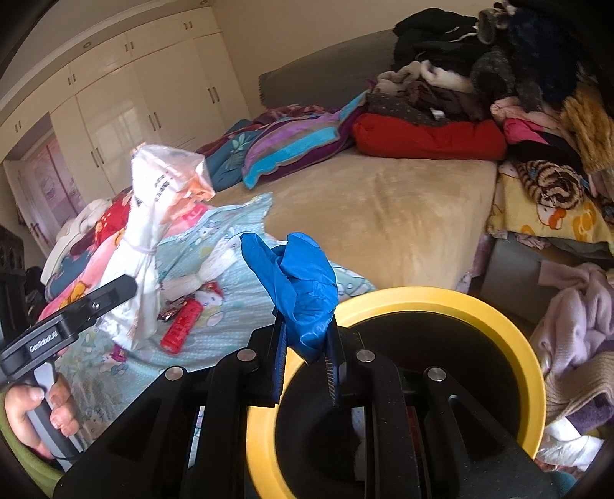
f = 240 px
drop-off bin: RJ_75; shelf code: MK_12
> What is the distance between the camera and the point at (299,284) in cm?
9.8 cm
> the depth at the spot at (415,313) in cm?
23.1 cm
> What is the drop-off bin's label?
It's RJ_75.
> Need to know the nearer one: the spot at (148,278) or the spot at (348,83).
the spot at (148,278)
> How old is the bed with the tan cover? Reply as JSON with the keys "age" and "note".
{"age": null, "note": "The photo can't show how old the bed is."}
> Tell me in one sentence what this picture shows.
A black gripper holds a crumpled blue item near a yellow-rimmed container in a cluttered bedroom.
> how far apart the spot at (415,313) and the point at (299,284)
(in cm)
18.8 cm
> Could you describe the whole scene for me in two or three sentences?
This is a messy bedroom with a bed, pale built-in wardrobes and big piles of clothes and bedding. In the foreground, black gripper jaws hold something blue and crumpled by a dark container with a yellow rim. On the left, a hand holds another black gripping tool with a white plastic bag at its end.
